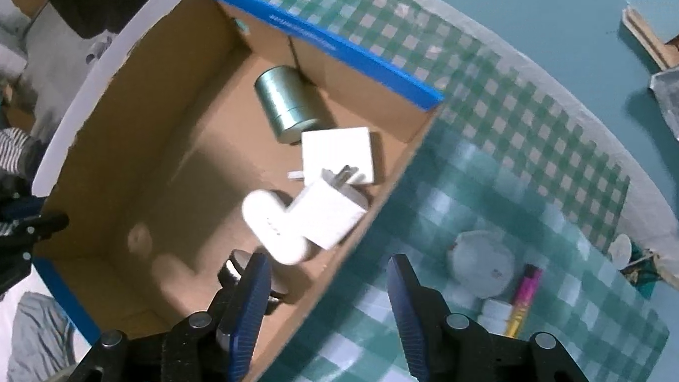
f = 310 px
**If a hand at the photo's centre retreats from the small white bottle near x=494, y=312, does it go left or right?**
Left

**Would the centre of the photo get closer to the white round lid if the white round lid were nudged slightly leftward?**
Yes

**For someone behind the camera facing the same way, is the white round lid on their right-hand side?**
Yes

